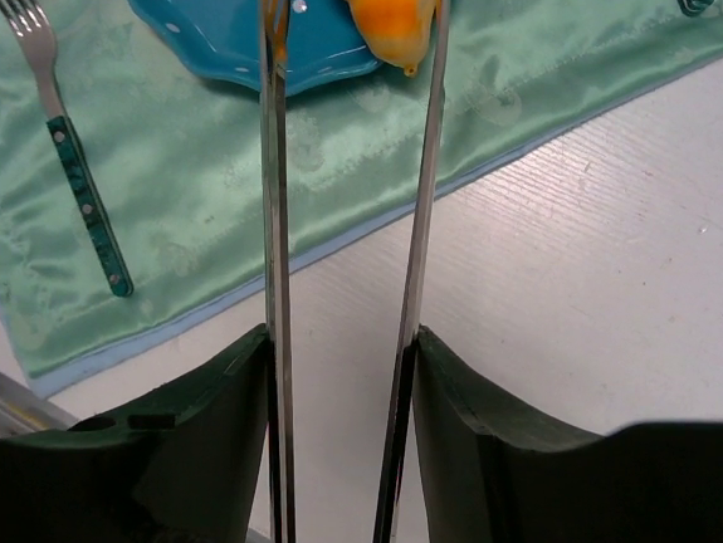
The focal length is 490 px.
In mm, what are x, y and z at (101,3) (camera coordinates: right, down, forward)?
(-152, -157, 289)

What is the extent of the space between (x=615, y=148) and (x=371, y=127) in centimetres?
12.7

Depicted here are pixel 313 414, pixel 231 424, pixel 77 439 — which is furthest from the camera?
pixel 313 414

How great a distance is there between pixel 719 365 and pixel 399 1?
0.792 feet

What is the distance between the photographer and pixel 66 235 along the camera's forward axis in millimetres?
309

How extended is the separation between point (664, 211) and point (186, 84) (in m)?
0.27

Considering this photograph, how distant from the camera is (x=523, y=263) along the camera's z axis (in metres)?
0.27

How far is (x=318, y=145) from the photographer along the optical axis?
274 millimetres

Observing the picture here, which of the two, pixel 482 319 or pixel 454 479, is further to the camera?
pixel 482 319

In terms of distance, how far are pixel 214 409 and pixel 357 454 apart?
0.23 m

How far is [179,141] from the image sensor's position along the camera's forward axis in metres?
0.29

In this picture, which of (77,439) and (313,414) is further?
(313,414)

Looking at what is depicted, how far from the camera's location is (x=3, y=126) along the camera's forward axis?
0.31 m

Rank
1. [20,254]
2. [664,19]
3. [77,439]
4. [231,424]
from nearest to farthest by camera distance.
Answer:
1. [77,439]
2. [231,424]
3. [664,19]
4. [20,254]

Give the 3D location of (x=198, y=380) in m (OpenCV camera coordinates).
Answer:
(-0.033, 0.022, 0.098)

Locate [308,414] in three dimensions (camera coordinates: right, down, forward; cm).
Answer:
(-3.2, 8.7, 29.7)

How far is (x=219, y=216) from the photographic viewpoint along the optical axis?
28.9cm

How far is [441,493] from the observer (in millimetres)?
93

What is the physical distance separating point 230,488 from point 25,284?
0.968ft

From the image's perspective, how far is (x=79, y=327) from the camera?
314 mm

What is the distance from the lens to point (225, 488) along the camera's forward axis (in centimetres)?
9.5

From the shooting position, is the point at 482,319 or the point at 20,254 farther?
the point at 20,254

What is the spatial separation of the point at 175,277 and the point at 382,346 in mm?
132
